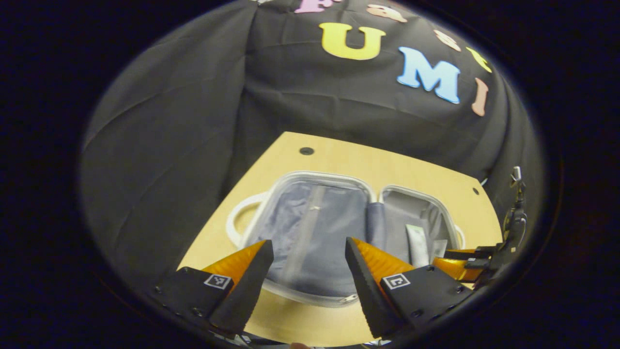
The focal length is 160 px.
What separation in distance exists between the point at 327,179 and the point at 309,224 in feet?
0.442

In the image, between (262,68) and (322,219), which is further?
(262,68)

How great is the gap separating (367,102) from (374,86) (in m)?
0.116

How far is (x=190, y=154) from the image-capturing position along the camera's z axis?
0.640m

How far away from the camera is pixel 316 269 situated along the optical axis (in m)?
0.234

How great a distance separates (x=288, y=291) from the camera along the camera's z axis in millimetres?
175

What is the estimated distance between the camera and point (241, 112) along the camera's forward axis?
0.922 metres

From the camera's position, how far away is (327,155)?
0.604 meters

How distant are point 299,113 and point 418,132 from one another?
0.727 meters

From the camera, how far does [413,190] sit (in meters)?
0.338

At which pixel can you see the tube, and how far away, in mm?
(416,245), 270 mm

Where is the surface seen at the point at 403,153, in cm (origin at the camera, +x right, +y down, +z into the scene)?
(57.3, -16.7, 81.5)

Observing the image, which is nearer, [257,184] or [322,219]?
[322,219]

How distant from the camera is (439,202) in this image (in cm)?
30.0

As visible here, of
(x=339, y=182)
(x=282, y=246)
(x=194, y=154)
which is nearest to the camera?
(x=282, y=246)

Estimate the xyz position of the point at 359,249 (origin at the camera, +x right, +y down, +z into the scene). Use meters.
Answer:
(0.043, 0.071, 0.117)

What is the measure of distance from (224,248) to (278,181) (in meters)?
0.222

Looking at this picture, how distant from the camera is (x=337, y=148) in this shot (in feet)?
2.148
